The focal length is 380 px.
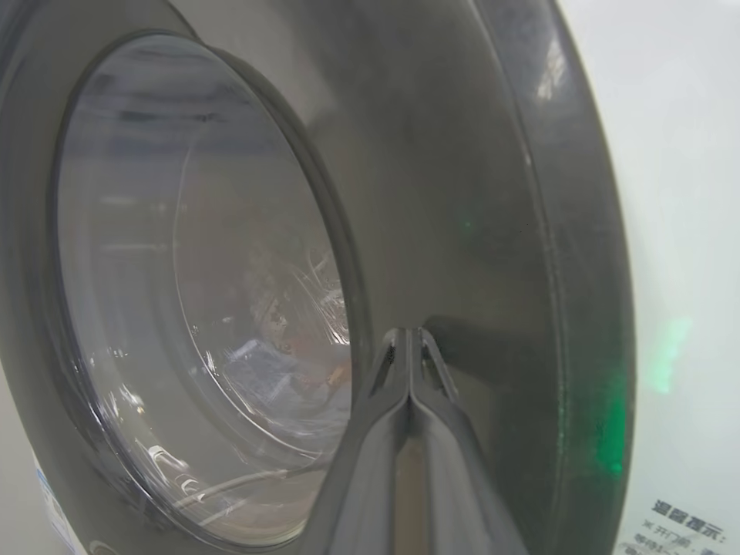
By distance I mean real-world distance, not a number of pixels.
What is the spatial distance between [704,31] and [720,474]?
104 mm

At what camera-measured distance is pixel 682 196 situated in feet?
0.266

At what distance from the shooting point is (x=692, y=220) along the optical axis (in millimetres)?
81

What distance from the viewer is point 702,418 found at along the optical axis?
0.085 meters

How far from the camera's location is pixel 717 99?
0.075m

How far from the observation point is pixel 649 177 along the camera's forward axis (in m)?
0.084

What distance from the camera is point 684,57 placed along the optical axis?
0.077m

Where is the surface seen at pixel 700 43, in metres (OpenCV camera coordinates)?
(0.073, -0.052, 0.075)

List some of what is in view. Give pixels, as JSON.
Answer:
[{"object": "door", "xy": [489, 193]}]

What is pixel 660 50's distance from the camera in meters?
0.079

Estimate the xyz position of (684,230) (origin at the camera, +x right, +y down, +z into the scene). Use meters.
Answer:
(0.073, -0.011, 0.082)

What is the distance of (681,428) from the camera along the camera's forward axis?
8.7 centimetres
